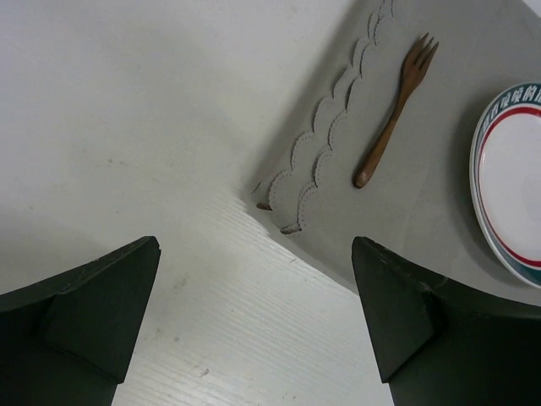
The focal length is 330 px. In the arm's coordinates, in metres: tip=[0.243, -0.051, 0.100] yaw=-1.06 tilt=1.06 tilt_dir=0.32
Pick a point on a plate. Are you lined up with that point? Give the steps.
Plate: pixel (511, 169)
Going straight down, the gripper lands at: (223, 247)
Offset right in the picture ≈ 0.281 m
Offset up in the picture ≈ 0.075 m
Picture right, in the arm's axes = (cos(yaw), sin(yaw)) = (cos(-1.06), sin(-1.06)) = (0.489, -0.872)
Picture up, in the arm's axes = (-sin(yaw), cos(yaw)) = (0.872, 0.489)
Move = offset right * picture right + offset up * picture up = 0.281 * (0.489, -0.872) + 0.075 * (0.872, 0.489) = (0.203, -0.208) m
New position = tip + move = (0.243, -0.051) + (0.203, -0.208) = (0.446, -0.259) m
Length of the move = sqrt(0.203^2 + (-0.208)^2) = 0.291 m
Lined up (within 0.02 m)? 0.291 >= 0.02, so no
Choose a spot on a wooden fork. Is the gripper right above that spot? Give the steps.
Wooden fork: pixel (393, 114)
Going straight down, the gripper lands at: (223, 247)
Offset right in the picture ≈ 0.141 m
Offset up in the picture ≈ 0.112 m
Picture right, in the arm's axes = (cos(yaw), sin(yaw)) = (cos(-1.06), sin(-1.06)) = (0.489, -0.872)
Picture up, in the arm's axes = (-sin(yaw), cos(yaw)) = (0.872, 0.489)
Move = offset right * picture right + offset up * picture up = 0.141 * (0.489, -0.872) + 0.112 * (0.872, 0.489) = (0.167, -0.068) m
New position = tip + move = (0.243, -0.051) + (0.167, -0.068) = (0.410, -0.119) m
Length of the move = sqrt(0.167^2 + (-0.068)^2) = 0.180 m
Lined up (within 0.02 m)? 0.180 >= 0.02, so no
